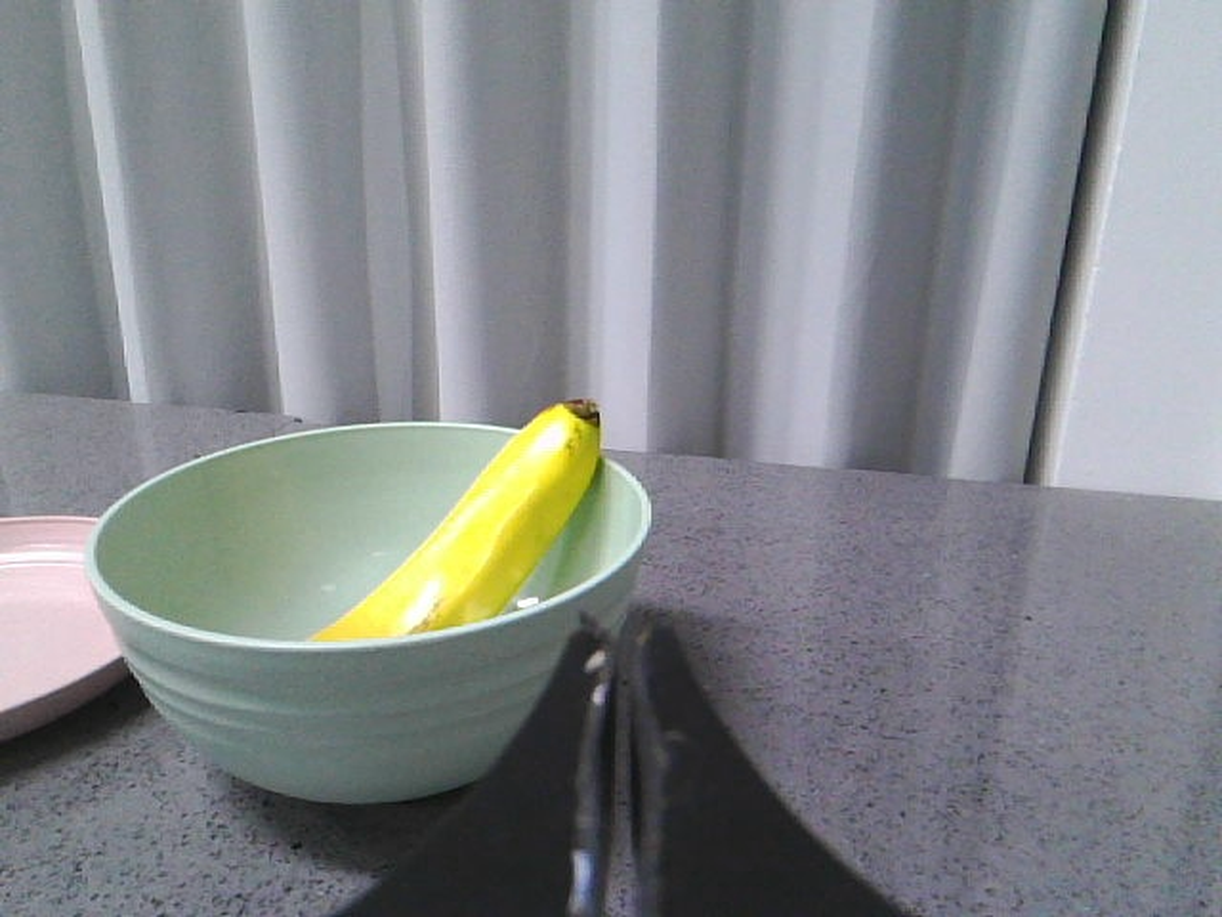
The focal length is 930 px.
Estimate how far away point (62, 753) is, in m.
0.354
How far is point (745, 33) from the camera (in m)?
0.629
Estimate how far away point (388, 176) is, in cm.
70.8
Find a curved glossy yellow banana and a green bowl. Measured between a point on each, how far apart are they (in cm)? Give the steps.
Curved glossy yellow banana: pixel (478, 558), depth ≈ 36.8 cm
Green bowl: pixel (243, 549), depth ≈ 39.7 cm
Offset across the image ≈ 10.3 cm
Depth offset = 39.7 − 36.8 = 2.9 cm
Straight-line distance = √(offset across the image² + depth offset²) = √(10.3² + 2.9²) = 10.7 cm
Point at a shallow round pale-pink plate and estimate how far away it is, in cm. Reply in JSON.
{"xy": [62, 658], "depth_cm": 40.4}
